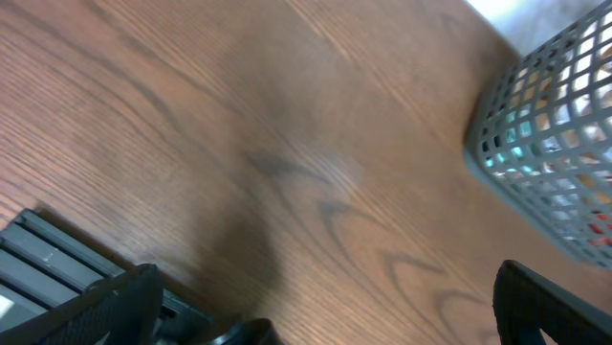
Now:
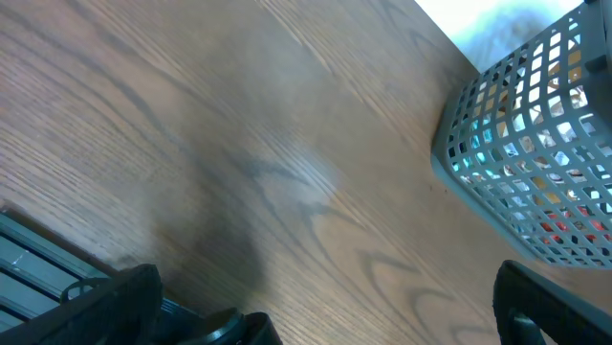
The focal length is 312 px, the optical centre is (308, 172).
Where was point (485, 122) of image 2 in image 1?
[523, 113]
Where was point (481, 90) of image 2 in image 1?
[521, 77]
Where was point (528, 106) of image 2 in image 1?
[574, 96]
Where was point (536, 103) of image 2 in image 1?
[584, 92]
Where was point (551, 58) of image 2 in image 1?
[604, 40]
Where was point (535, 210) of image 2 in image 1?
[581, 210]
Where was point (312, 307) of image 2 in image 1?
[330, 307]
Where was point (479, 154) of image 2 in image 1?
[516, 149]
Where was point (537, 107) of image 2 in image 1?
[585, 97]
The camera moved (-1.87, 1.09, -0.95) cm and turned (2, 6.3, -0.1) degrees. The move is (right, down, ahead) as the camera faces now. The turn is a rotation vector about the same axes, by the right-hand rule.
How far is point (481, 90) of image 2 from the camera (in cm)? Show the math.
Same point in image 1: (521, 77)
Lens distortion: small
Corrected for the turn = (521, 77) rotated by (-2, -6.3, 0.1) degrees = (472, 95)
Shift in x = 472 - 481 = -9 px, too small to triangulate
Depth by eye ≈ 52.0 cm
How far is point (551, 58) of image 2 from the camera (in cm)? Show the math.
Same point in image 1: (604, 40)
Lens distortion: small
Corrected for the turn = (604, 40) rotated by (-2, -6.3, 0.1) degrees = (542, 64)
Shift in x = 542 - 551 = -9 px, too small to triangulate
Depth by eye ≈ 41.4 cm
